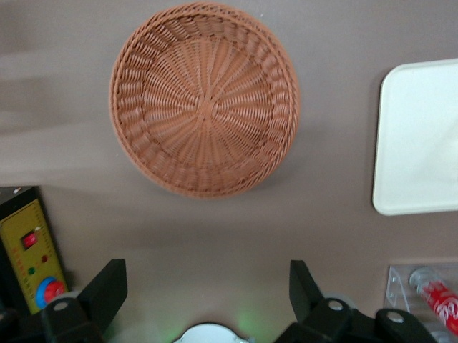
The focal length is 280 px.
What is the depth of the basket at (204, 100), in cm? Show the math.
Physical span ≈ 28.6 cm
Edges: (109, 100), (298, 100)
Span in pixels = 298 - 109 = 189 px
Distance = focal length * physical span / span in pixels = 280 * 28.6 / 189 = 42.4 cm
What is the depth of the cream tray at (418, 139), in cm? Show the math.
Physical span ≈ 26.9 cm
Edges: (415, 63), (415, 213)
Span in pixels = 213 - 63 = 150 px
Distance = focal length * physical span / span in pixels = 280 * 26.9 / 150 = 50.2 cm
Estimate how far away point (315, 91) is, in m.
0.462
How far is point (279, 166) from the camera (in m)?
0.508
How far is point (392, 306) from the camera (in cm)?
60.1
